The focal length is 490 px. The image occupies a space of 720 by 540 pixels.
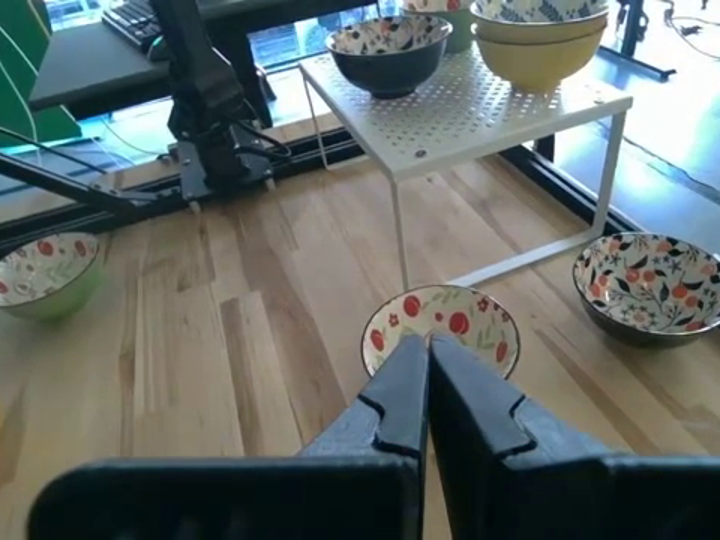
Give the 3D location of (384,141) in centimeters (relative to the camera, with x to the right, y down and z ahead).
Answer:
(2.2, -11.0, 41.9)

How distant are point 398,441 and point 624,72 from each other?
3473 mm

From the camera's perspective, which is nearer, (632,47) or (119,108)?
(119,108)

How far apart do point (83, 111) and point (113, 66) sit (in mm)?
124

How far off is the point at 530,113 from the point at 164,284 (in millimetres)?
431

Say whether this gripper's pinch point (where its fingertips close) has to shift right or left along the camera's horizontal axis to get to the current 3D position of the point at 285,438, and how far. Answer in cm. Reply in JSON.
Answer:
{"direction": "left", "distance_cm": 7.5}

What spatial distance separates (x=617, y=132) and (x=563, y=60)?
0.299 ft

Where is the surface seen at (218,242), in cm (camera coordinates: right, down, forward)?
(-17.6, -3.5, 61.7)

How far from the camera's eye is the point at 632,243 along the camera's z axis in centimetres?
42.8

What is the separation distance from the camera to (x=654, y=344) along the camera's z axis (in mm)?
363

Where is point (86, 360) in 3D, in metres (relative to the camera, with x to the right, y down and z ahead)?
(-0.271, 0.090, 0.494)

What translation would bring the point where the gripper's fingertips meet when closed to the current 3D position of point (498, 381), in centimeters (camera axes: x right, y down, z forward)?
(0.7, 0.0, -3.0)

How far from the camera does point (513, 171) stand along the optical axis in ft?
2.100

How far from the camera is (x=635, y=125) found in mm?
2384

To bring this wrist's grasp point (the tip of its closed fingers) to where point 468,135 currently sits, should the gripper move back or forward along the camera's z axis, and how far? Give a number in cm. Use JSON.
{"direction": "forward", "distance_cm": 29.5}

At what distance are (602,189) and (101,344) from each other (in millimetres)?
537

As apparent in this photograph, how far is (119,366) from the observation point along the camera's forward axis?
48.1cm

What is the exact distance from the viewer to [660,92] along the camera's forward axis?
2601 mm

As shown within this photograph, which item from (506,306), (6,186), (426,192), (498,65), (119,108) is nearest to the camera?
(498,65)

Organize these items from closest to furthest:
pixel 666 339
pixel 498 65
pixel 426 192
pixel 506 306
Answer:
pixel 666 339 → pixel 498 65 → pixel 506 306 → pixel 426 192

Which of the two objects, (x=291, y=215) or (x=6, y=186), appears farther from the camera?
(x=6, y=186)

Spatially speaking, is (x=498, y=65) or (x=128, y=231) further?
(x=128, y=231)

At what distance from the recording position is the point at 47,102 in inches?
37.45

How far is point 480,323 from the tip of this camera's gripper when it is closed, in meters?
0.310

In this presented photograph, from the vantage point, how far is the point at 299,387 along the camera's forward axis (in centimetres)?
42.8

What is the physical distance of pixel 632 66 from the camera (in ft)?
9.570

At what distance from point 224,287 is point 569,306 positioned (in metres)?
0.362
